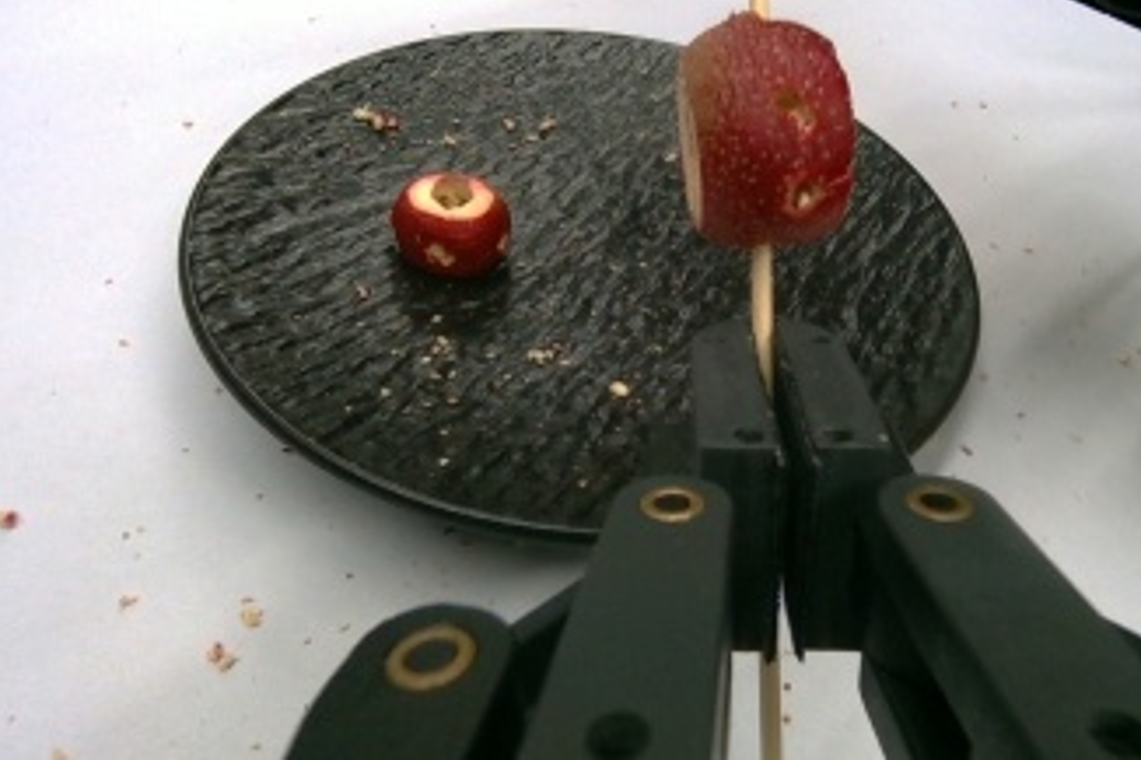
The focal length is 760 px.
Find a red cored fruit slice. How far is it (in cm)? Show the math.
Position in the image: (768, 124)
Edges: (759, 17), (776, 244)
Size in pixels = √((776 − 759)² + (244 − 17)²) = 228 px
True size ≈ 2.6 cm
Distance from the camera = focal length × true size / size in pixels = 760 × 2.6 / 228 = 8.7 cm
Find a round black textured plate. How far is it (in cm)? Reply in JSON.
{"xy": [474, 394], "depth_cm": 17.0}
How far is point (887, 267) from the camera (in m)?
0.220
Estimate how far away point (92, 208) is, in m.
0.210
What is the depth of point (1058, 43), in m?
0.412
